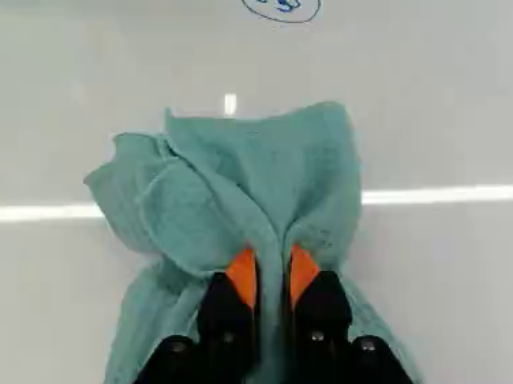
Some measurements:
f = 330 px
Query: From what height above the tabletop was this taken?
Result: About 213 mm
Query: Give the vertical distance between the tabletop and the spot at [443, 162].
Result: About 0 mm
